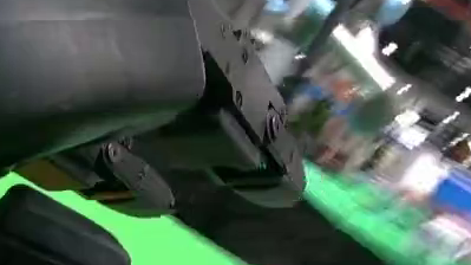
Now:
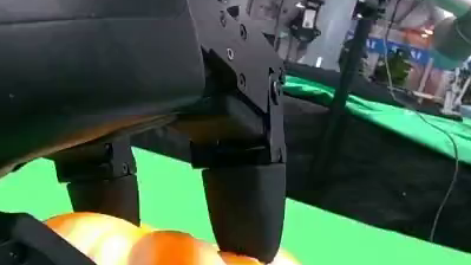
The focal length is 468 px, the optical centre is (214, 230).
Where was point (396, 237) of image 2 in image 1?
out of view
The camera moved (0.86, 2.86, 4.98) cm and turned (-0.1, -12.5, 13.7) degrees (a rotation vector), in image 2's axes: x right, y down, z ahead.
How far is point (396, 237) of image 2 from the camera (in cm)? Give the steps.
In image 1: out of view, so can't triangulate
Estimated depth ≈ 52.7 cm
